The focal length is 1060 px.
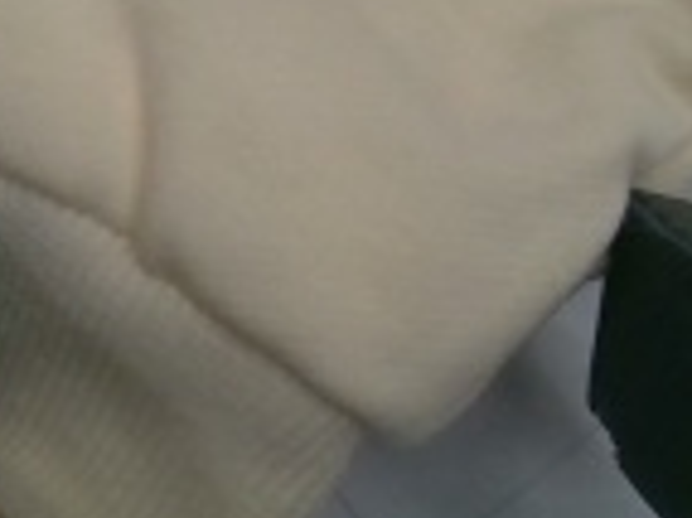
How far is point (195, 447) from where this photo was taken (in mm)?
89

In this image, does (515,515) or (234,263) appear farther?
(515,515)

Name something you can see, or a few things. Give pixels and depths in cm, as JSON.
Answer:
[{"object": "ribbed cuff", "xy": [84, 389], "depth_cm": 9.0}]

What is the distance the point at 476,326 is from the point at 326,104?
22 mm

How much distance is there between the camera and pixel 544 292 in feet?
0.296

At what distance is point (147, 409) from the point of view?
0.090 meters

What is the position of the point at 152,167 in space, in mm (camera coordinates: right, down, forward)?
(-16, -8, 86)

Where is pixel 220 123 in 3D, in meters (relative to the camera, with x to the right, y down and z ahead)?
(-0.011, -0.011, 0.087)

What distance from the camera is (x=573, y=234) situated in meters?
0.091

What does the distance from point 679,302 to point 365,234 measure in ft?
0.082

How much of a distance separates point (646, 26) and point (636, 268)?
0.023 metres

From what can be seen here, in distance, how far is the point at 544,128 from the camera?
9.2 centimetres

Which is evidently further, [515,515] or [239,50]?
[515,515]

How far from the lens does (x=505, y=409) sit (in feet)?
0.409

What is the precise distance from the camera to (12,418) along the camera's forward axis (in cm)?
9.1

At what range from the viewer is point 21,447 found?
0.091 meters

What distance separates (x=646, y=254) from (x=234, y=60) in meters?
0.037
